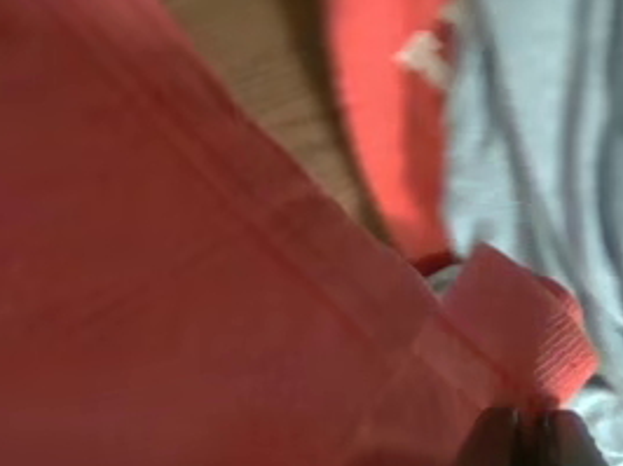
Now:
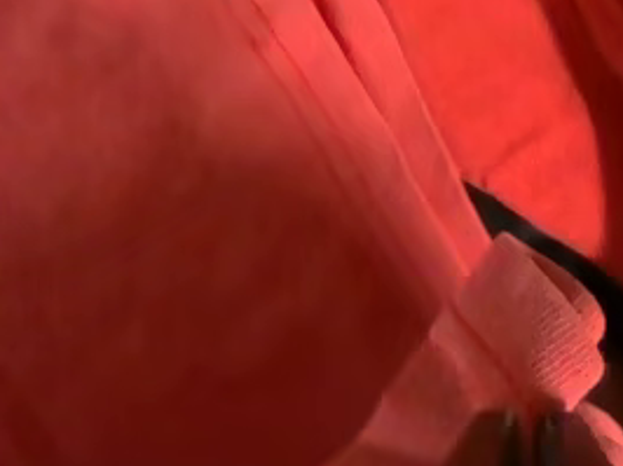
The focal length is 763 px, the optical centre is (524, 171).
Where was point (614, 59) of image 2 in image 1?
out of view
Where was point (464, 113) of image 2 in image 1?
out of view
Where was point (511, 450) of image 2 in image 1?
on the gripper
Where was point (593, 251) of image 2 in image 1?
out of view
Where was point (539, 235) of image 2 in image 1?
out of view
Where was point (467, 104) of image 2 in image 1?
out of view
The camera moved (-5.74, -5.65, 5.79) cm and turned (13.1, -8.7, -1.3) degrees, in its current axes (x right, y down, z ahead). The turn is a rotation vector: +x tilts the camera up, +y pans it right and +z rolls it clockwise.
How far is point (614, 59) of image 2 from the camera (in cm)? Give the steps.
Match in image 1: out of view, so can't triangulate
Depth by eye ≈ 19.3 cm
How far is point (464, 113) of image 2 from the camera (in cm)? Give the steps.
Match in image 1: out of view, so can't triangulate
Depth by eye ≈ 19.2 cm
